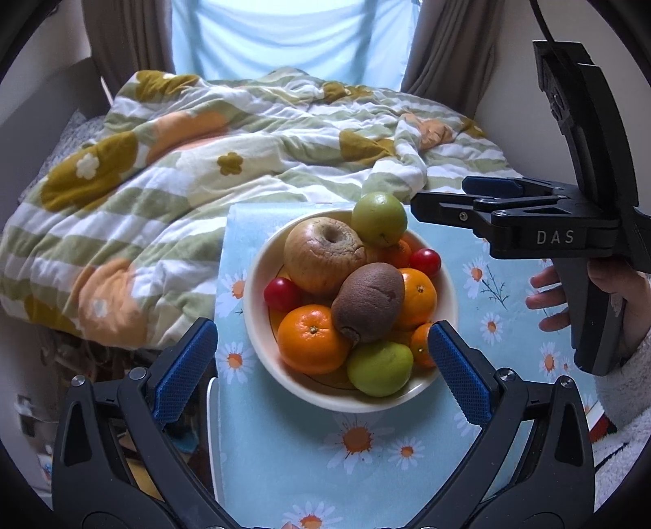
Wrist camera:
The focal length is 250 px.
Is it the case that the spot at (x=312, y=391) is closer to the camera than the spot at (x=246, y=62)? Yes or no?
yes
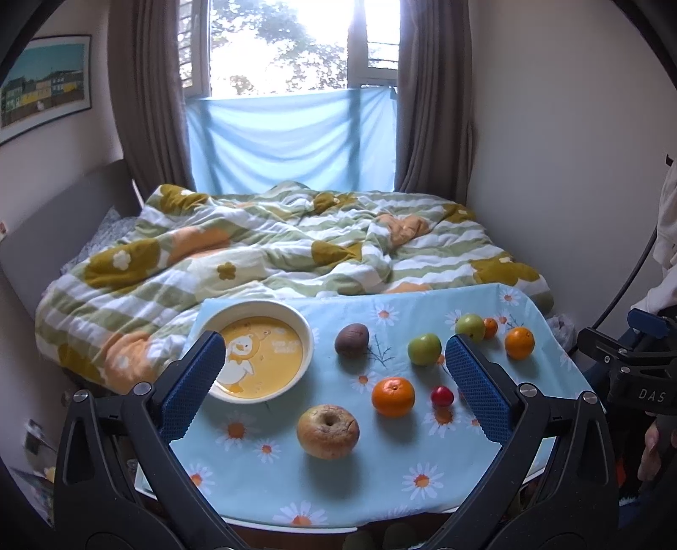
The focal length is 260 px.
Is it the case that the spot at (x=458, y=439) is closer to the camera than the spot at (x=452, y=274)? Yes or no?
yes
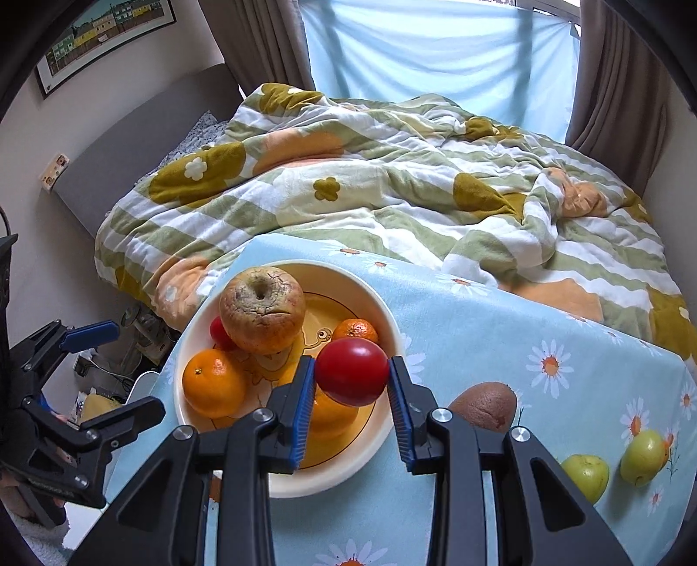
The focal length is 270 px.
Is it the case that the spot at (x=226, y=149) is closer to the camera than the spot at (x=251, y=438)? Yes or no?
no
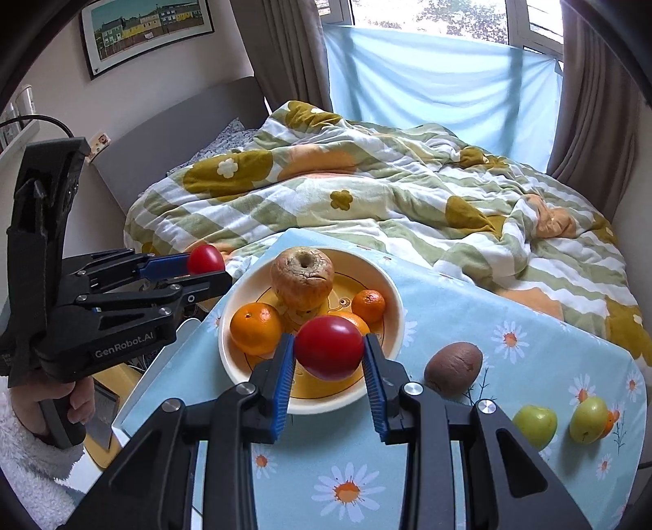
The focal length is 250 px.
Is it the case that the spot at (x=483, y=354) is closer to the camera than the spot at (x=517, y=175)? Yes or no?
yes
